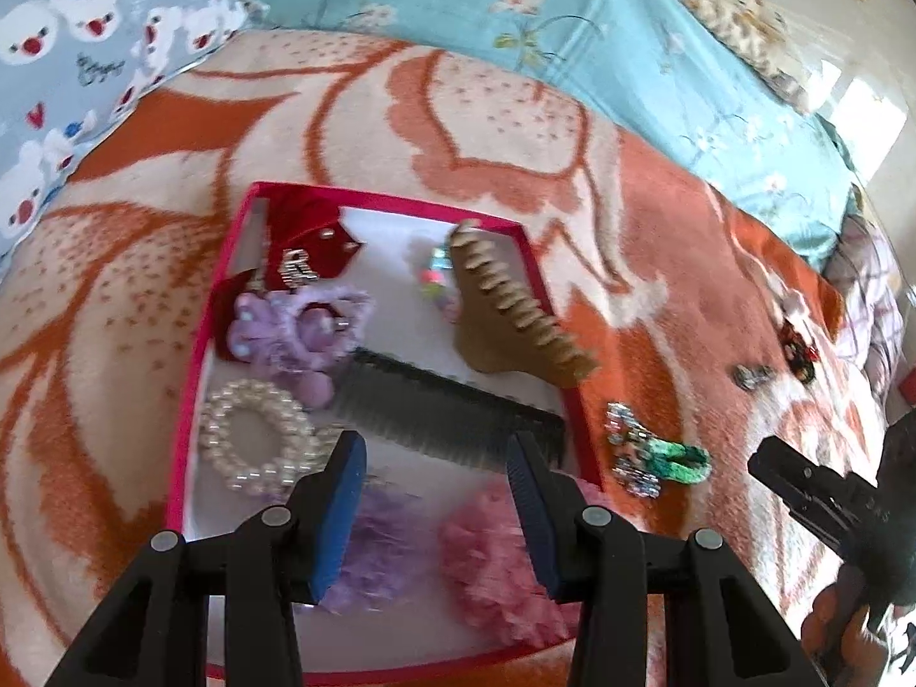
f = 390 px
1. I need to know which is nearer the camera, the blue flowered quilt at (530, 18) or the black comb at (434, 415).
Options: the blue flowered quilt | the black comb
the black comb
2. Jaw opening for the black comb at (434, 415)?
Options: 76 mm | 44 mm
44 mm
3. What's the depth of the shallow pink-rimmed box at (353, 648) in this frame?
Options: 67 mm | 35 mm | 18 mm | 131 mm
131 mm
